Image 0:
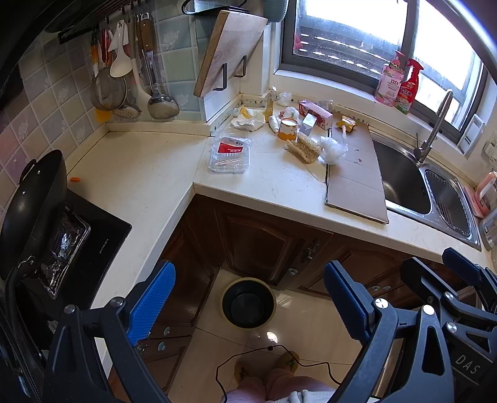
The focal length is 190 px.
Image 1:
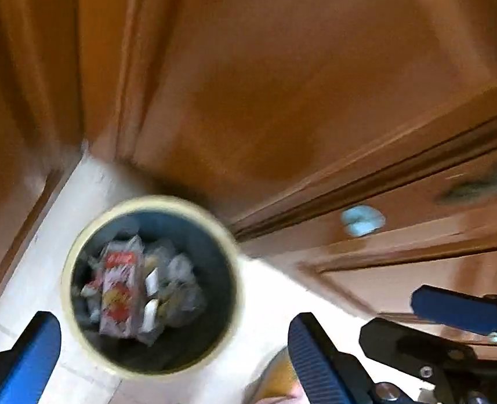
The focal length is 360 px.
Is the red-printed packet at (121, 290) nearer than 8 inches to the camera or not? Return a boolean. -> false
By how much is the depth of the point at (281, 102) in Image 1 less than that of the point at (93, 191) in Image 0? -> 5.4 inches
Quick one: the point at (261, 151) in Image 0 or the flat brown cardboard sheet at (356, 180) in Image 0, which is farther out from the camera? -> the point at (261, 151) in Image 0
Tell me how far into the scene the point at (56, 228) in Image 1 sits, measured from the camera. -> 22.5 inches
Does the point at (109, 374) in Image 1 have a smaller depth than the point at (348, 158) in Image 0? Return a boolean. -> false
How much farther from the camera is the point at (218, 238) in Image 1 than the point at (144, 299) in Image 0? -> 15.7 inches
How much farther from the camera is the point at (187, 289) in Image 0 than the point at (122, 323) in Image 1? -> 5.2 inches
